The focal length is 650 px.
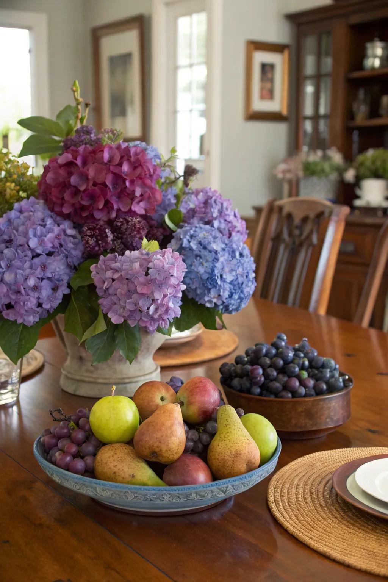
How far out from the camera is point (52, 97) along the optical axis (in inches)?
207

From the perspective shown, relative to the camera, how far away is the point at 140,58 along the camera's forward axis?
15.7ft

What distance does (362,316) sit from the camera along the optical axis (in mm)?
1826

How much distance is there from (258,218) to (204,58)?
1163 millimetres

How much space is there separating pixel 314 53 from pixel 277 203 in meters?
2.50

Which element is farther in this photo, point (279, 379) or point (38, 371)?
point (38, 371)

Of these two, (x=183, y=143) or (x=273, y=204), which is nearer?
(x=273, y=204)

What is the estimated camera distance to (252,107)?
173 inches

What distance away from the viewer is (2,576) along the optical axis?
63 cm

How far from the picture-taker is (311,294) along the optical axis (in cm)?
194

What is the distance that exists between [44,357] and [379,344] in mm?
757

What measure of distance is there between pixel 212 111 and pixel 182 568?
375 centimetres

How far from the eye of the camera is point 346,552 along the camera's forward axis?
2.17 feet

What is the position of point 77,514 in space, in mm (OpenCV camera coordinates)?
(-134, 257, 744)

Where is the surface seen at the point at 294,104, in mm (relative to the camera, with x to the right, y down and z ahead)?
(707, -1309, 4543)

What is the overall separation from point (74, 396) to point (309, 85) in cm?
365

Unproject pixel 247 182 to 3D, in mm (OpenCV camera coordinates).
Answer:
(373, -748, 4469)

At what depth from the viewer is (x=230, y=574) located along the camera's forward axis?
629 mm

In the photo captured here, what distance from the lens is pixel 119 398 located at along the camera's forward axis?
0.75 metres

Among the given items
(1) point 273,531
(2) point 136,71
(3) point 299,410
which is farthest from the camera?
(2) point 136,71

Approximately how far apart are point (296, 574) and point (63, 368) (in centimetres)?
65

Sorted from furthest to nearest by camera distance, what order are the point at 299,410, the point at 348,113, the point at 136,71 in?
the point at 136,71, the point at 348,113, the point at 299,410

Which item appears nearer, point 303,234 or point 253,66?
point 303,234
